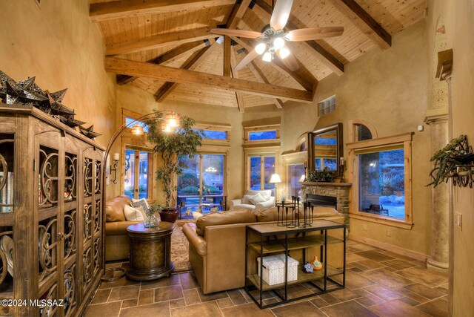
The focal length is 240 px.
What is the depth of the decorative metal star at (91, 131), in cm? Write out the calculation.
Edges: (81, 134), (101, 134)
True size: about 23.0 cm
Size in the image = 101 - 81 = 20 px
Distance from the camera = focal length * true size / size in the image = 240 * 23.0 / 20 = 276.0 cm
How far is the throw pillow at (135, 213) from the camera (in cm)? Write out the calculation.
Edges: (124, 213), (142, 213)
True size: about 31.8 cm
Size in the image = 142 - 124 = 18 px
Distance from the camera = focal length * true size / size in the image = 240 * 31.8 / 18 = 424.0 cm
